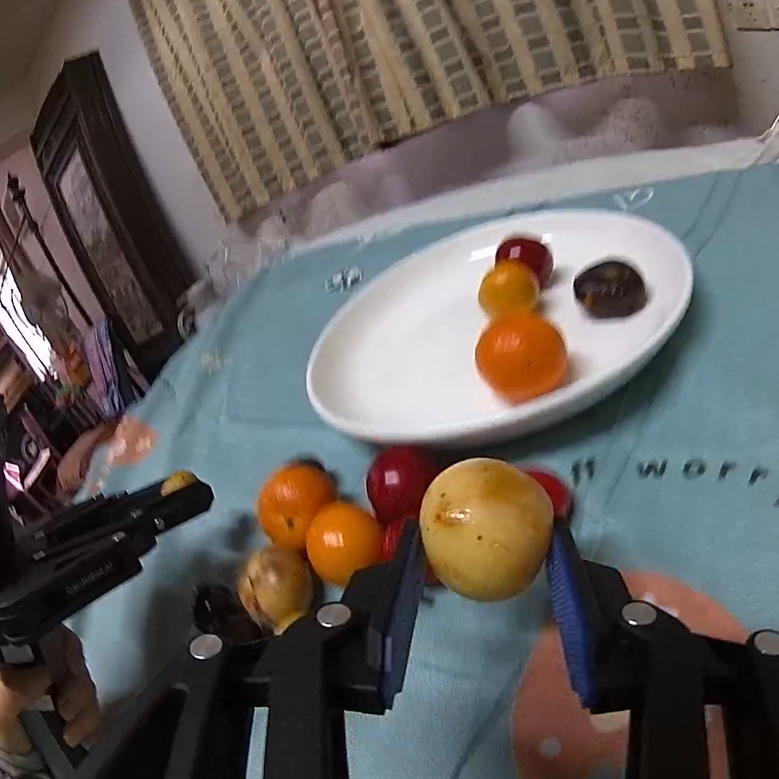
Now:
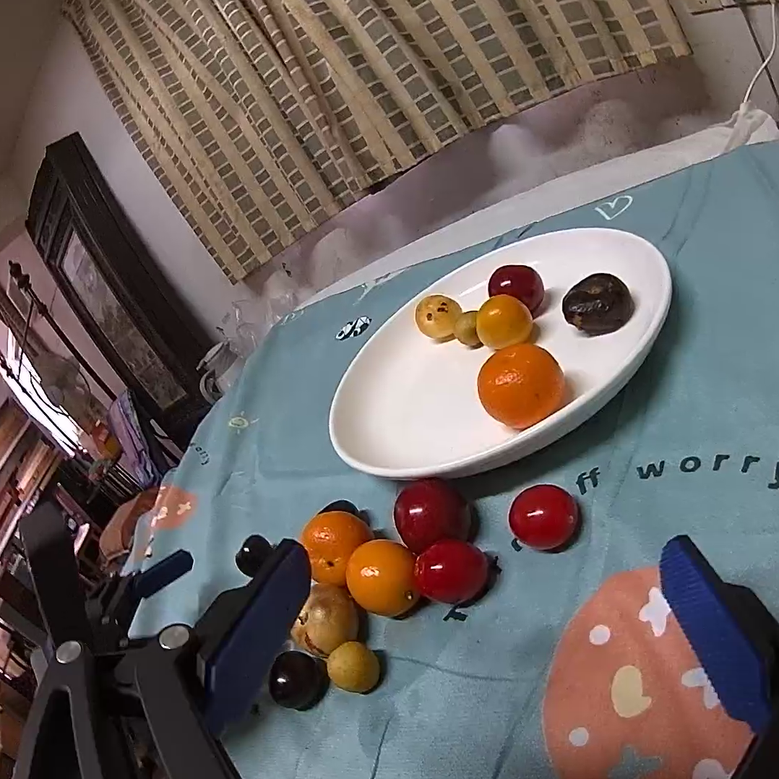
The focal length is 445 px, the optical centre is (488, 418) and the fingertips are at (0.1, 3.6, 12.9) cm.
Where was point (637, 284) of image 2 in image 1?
[654, 275]
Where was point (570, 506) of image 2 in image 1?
[561, 497]
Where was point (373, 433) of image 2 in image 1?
[354, 389]
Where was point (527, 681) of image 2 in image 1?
[497, 680]
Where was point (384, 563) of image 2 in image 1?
[349, 530]
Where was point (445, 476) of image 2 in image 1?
[428, 446]
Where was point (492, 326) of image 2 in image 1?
[496, 294]
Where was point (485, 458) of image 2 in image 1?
[473, 433]
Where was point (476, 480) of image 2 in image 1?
[461, 454]
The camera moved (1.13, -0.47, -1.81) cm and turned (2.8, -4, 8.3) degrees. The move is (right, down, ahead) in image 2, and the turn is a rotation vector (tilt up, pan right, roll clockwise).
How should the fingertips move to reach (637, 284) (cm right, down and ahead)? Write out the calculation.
Same point in image 1: (654, 275)
Lens distortion: significant, but it mostly cancels in the depth
With the camera's turn undone = (654, 275) rotated by (-2.8, 4, -8.3) degrees = (666, 270)
Disparity in x = 666 - 637 = 29 px
Pixels from centre = 666 - 488 = 178 px
Depth = (focal length * move right - pixels from centre * move ahead) / disparity = (445 * 1.13 - 178 * (-1.81)) / 29 = (502.85 - (-322.18)) / 29 = 825.03 / 29 = 28.4 cm
Right of the camera ~ 10.2 cm
Down from the camera ~ -9.2 cm
Offset = (right, down, depth) - fingertips = (10.2, -9.2, 28.4) - (0.1, 3.6, 12.9) = (10.1, -12.8, 15.5) cm
Is that point where the fingertips would close? no
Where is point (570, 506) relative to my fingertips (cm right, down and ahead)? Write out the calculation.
Same point in image 1: (561, 497)
Lens distortion: small
With the camera's turn undone = (561, 497) rotated by (-2.8, 4, -8.3) degrees = (607, 507)
Disparity in x = 607 - 570 = 37 px
Pixels from centre = 607 - 488 = 119 px
Depth = (focal length * move right - pixels from centre * move ahead) / disparity = (445 * 1.13 - 119 * (-1.81)) / 37 = (502.85 - (-215.39)) / 37 = 718.24 / 37 = 19.4 cm
Right of the camera ~ 3.7 cm
Down from the camera ~ 4.0 cm
Offset = (right, down, depth) - fingertips = (3.7, 4.0, 19.4) - (0.1, 3.6, 12.9) = (3.6, 0.4, 6.5) cm
Is that point where the fingertips would close? no
